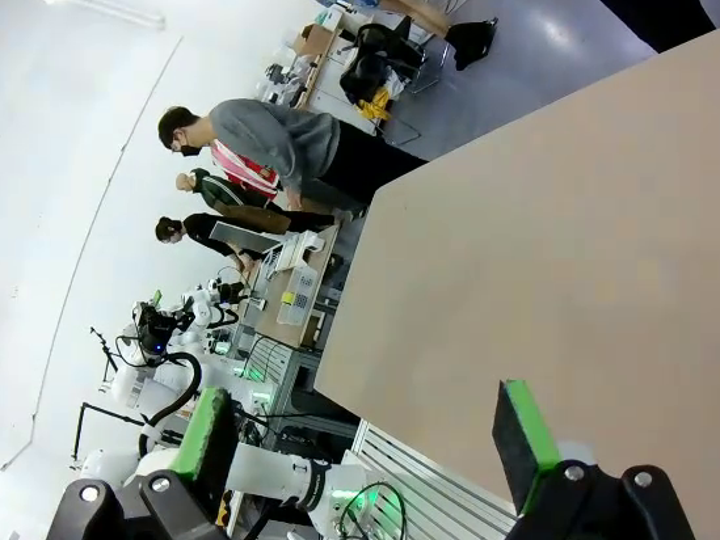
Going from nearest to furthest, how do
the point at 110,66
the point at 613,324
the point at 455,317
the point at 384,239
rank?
the point at 613,324
the point at 455,317
the point at 384,239
the point at 110,66

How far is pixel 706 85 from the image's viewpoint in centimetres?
41.7

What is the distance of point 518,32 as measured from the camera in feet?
8.716

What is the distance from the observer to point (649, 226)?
0.462 metres

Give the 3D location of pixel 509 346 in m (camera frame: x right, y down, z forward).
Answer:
(0.205, 0.105, 0.623)

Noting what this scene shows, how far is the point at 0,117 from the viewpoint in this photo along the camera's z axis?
135.30 inches

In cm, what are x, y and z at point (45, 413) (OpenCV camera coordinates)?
(-301.1, 139.0, 369.5)

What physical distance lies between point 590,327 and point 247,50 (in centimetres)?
485.7

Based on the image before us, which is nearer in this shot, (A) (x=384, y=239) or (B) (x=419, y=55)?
(A) (x=384, y=239)

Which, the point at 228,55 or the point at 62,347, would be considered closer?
the point at 62,347

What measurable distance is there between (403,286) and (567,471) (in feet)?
2.944

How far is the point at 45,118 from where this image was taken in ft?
11.954

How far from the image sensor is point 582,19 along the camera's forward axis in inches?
80.75

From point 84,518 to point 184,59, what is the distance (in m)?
4.964

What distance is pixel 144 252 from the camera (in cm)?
412.9

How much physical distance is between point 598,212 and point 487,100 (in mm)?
2488

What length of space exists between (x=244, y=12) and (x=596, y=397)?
4.583 metres

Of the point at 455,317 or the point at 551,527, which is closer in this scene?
the point at 551,527

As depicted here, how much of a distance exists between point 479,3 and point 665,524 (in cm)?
409.9

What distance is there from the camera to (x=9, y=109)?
3.474m

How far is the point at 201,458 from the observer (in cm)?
10.7

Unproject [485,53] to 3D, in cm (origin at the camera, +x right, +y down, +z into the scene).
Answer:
(88.6, -150.8, 298.8)

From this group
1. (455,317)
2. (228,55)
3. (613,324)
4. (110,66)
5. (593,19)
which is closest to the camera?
(613,324)
